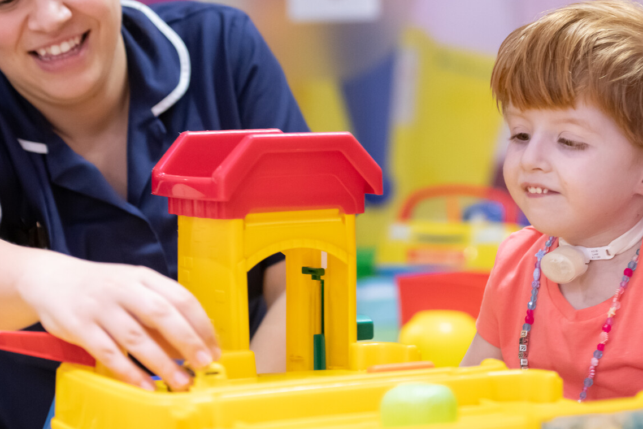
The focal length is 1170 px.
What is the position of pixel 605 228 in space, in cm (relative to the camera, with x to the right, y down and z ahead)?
(24, 1, 97)

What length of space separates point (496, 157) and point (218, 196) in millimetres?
3437

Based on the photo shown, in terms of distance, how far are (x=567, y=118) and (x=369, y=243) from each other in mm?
2601

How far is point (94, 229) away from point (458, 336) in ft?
1.37

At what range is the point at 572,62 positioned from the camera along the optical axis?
91 cm

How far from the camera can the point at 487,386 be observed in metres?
0.71

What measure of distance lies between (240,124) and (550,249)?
0.44 meters

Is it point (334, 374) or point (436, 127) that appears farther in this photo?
point (436, 127)

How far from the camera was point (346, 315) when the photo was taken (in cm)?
82

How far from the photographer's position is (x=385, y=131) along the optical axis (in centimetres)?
351

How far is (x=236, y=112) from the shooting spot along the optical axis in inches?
51.7

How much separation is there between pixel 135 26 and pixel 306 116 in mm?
2080

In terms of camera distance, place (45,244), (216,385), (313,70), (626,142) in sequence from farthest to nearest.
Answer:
(313,70) → (45,244) → (626,142) → (216,385)

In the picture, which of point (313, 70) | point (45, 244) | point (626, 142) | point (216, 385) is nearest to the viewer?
point (216, 385)

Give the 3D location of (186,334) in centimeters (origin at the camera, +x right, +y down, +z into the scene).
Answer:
(-8, 7, 70)

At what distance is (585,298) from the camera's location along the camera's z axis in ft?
3.15

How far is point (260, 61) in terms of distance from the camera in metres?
1.33

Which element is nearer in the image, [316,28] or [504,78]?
[504,78]

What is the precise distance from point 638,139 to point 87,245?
60 cm

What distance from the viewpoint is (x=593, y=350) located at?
93 cm

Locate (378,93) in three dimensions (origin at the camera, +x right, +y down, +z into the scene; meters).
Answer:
(0.17, -0.36, 3.47)

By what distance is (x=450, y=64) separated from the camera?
3.67m

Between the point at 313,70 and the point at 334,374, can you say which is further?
the point at 313,70
